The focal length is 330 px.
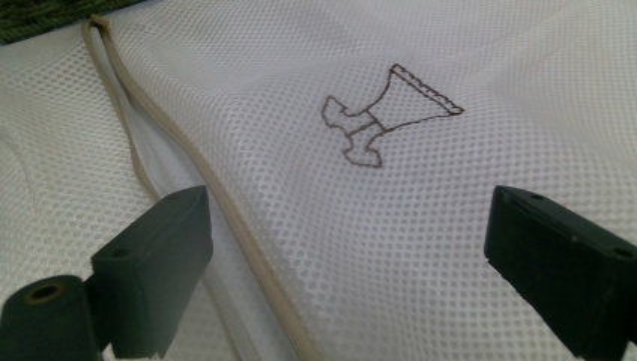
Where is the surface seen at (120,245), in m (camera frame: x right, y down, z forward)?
(-0.039, 0.013, 0.064)

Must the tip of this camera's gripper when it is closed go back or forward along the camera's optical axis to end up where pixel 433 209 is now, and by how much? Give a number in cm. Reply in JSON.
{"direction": "forward", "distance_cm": 3.7}

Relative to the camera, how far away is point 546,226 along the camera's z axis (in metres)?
0.073

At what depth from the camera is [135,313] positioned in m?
0.061

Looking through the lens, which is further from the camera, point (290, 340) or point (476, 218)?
point (476, 218)

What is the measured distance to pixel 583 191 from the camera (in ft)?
0.506

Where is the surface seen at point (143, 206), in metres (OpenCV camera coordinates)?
(-0.081, 0.012, 0.151)

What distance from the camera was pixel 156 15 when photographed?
0.240m

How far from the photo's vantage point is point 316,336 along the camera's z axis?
12.0 centimetres

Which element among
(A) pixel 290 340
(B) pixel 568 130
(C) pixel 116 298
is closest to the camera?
(C) pixel 116 298

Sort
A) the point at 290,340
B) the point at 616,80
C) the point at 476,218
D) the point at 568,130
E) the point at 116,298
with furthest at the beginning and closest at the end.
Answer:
the point at 616,80 > the point at 568,130 > the point at 476,218 > the point at 290,340 > the point at 116,298

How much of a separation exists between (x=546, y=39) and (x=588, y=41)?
28 millimetres

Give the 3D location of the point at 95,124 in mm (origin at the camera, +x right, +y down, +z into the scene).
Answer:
(-126, -32, 183)

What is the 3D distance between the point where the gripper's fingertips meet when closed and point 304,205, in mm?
40

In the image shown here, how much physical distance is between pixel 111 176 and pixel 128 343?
0.123 metres

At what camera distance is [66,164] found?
0.163 metres

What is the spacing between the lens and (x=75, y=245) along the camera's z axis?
0.448 ft

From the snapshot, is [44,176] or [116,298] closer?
[116,298]

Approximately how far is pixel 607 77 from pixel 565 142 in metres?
0.080

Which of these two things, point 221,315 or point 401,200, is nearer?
point 221,315

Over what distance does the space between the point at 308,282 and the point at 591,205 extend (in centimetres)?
13.5

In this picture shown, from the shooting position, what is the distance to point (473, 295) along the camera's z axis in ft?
0.422

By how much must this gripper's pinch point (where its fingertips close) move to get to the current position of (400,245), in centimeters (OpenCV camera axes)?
(2.7, 2.2, 2.9)

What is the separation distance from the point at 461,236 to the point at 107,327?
0.131 metres

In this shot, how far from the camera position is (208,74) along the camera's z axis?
21.0 centimetres

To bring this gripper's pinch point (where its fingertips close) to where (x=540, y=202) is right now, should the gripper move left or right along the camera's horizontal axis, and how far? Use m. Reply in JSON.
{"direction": "right", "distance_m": 0.046}

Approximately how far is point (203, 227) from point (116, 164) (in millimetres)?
105
